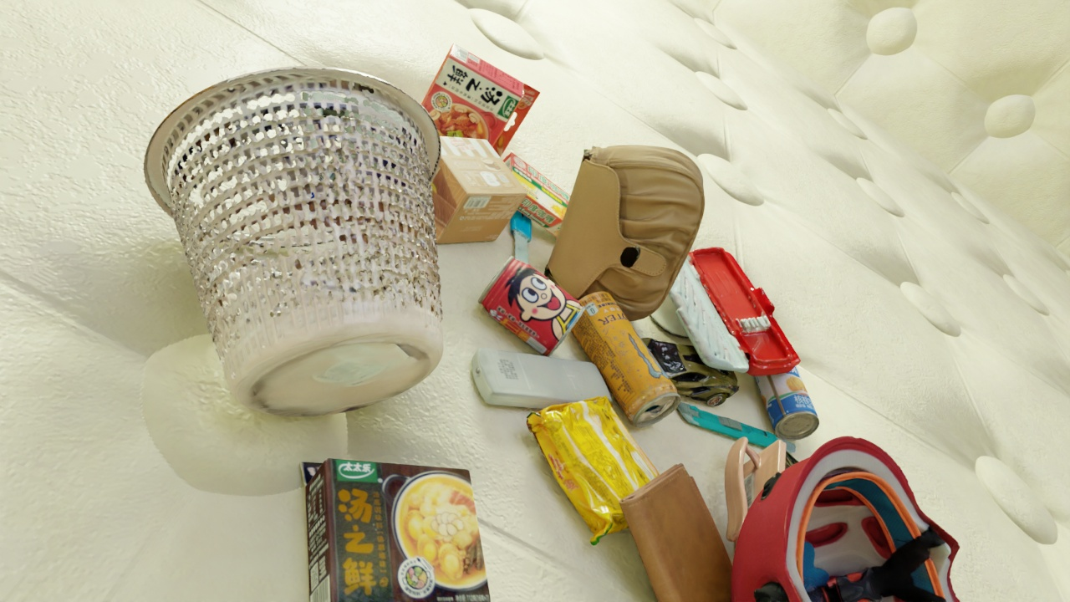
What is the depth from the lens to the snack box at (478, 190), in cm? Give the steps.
Edge pixels: (477, 138), (477, 242)
Real span across the line of sight ≈ 11.6 cm
Span in the image = 242 - 138 = 104 px
Focal length ≈ 770 px
Depth = focal length · real span / span in the image = 770 · 11.6 / 104 = 85.9 cm
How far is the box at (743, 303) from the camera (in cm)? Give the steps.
Edge pixels: (688, 257), (798, 364)
Real span across the line of sight ≈ 19.0 cm
Span in the image = √((798 - 688)² + (364 - 257)²) = 153 px
Depth = focal length · real span / span in the image = 770 · 19.0 / 153 = 95.6 cm
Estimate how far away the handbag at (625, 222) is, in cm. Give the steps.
Edge pixels: (682, 153), (628, 319)
Real span across the line of sight ≈ 19.6 cm
Span in the image = √((682 - 628)² + (319 - 153)²) = 175 px
Depth = focal length · real span / span in the image = 770 · 19.6 / 175 = 86.2 cm
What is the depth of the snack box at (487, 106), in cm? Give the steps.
Edge pixels: (432, 81), (517, 129)
Real span across the line of sight ≈ 12.4 cm
Span in the image = √((517 - 432)² + (129 - 81)²) = 98 px
Depth = focal length · real span / span in the image = 770 · 12.4 / 98 = 97.4 cm
